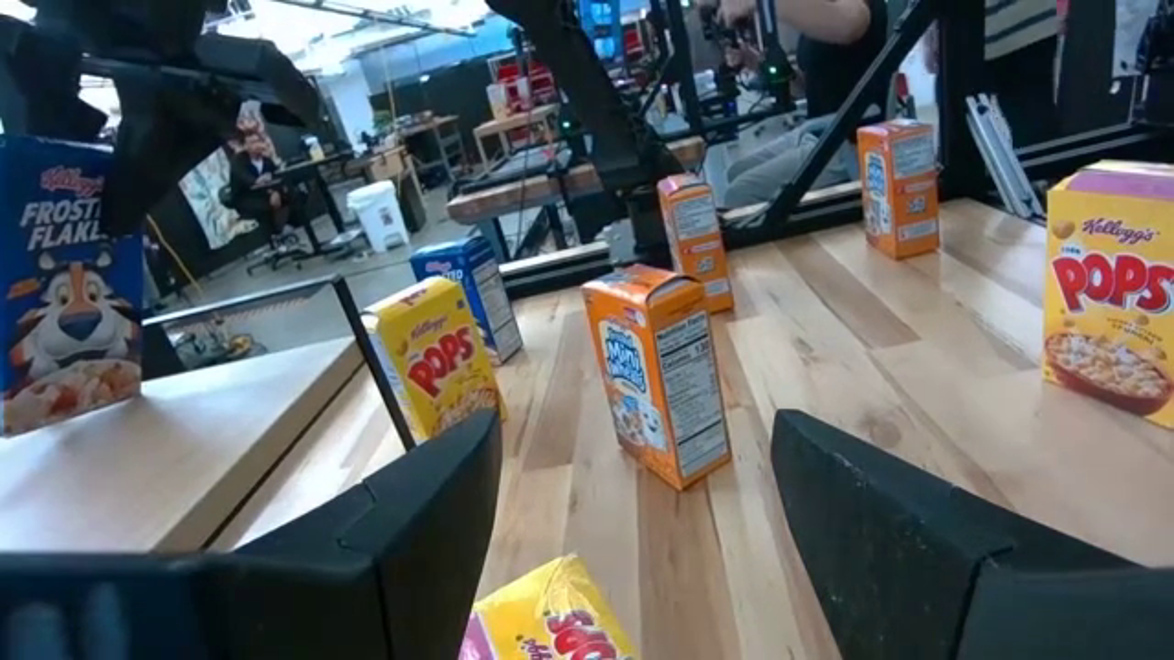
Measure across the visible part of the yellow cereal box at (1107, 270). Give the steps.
Actual size: about 13.2 cm
Edge pixels: (1107, 162), (1107, 402)
Apparent size = 402 - 162 = 240 px
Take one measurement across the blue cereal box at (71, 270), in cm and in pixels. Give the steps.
Actual size: about 12.0 cm
Edge pixels: (71, 145), (71, 415)
Apparent size = 415 - 145 = 270 px
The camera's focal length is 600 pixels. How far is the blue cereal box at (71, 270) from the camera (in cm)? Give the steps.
Depth = focal length * actual size / apparent size = 600 * 12.0 / 270 = 26.7 cm
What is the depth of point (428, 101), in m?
4.408
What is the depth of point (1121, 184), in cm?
29.1
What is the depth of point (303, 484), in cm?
48.3
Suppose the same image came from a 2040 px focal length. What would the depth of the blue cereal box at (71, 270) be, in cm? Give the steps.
Depth = focal length * actual size / apparent size = 2040 * 12.0 / 270 = 90.7 cm
